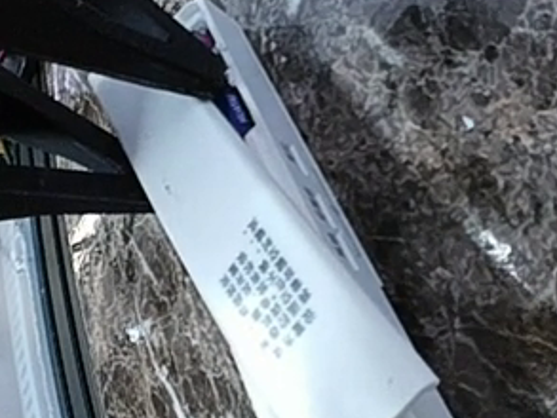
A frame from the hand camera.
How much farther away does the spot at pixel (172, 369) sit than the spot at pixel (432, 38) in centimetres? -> by 8.6 cm
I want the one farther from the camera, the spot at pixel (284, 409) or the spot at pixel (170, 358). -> The spot at pixel (170, 358) is the more distant one.
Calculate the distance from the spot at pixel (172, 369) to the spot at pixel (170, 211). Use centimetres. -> 8.7 cm
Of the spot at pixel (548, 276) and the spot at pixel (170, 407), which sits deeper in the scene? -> The spot at pixel (170, 407) is the more distant one.
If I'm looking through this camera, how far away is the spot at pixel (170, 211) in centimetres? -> Roughly 15.0 cm from the viewpoint.
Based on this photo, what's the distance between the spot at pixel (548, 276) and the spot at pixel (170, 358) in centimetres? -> It's about 14.6 cm.
